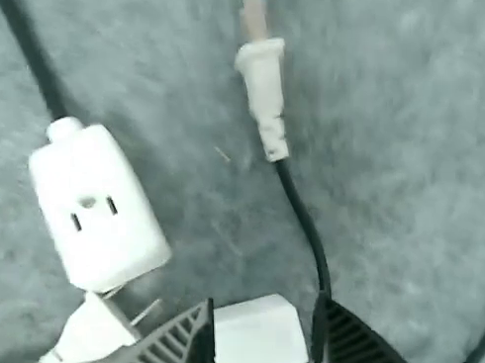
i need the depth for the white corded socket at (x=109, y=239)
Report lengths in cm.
Around 15.1 centimeters.

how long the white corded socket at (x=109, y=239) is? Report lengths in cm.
6.5 centimeters, roughly.

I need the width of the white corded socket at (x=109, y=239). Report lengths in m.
Around 0.033 meters across.

